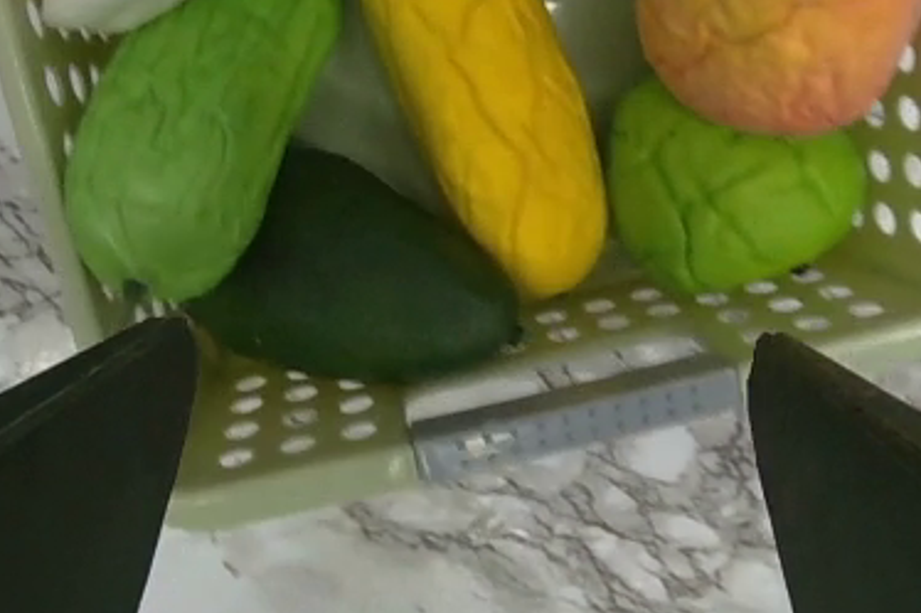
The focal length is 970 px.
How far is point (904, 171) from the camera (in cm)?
24.7
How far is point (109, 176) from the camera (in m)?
0.191
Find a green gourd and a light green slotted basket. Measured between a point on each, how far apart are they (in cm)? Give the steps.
Green gourd: pixel (198, 99), depth ≈ 20.2 cm
Light green slotted basket: pixel (621, 358), depth ≈ 25.9 cm
Gap in the image plane ≈ 11.4 cm
Depth gap = 25.9 - 20.2 = 5.7 cm
Total distance = √(gap in the image plane² + depth gap²) = √(11.4² + 5.7²) = 12.7 cm
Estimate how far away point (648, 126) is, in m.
0.249
